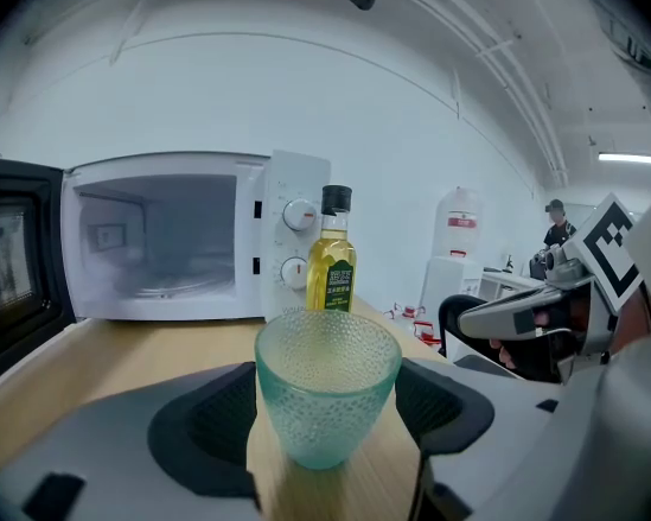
Query: I want to know how far the spot at <208, 159> is from the camera.
Result: Approx. 0.20 m
Query: Distance from camera: which is greater, the spot at <459, 156> or the spot at <265, 217>?
Result: The spot at <459, 156>
Query: What's the distance from my viewpoint to the spot at <184, 243>?
Result: Approx. 0.21 m
Query: which is nearer, the spot at <464, 232> or the spot at <235, 184>
Result: The spot at <235, 184>
